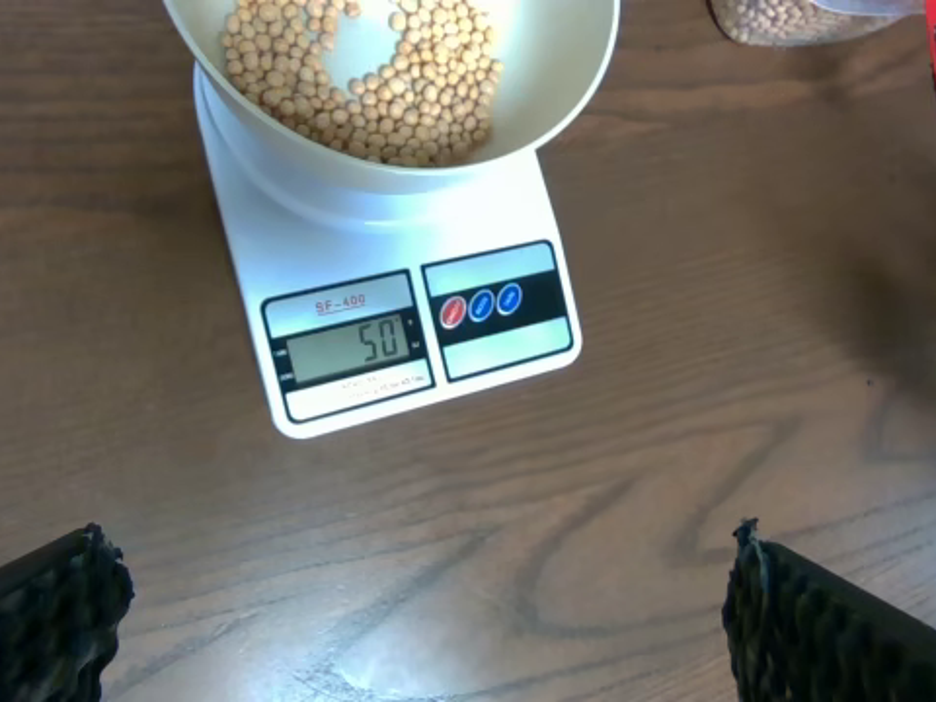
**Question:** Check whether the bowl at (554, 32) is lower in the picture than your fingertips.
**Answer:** no

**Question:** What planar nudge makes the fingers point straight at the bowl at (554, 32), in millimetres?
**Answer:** 51 mm to the right; 76 mm up

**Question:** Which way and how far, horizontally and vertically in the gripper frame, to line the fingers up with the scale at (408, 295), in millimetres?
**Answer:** 10 mm to the left; 31 mm down

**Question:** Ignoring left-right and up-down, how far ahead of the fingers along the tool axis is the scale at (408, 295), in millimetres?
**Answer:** 198 mm

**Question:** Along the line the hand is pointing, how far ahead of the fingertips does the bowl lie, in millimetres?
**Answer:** 219 mm

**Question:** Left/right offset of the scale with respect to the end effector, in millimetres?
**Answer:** 10 mm to the left

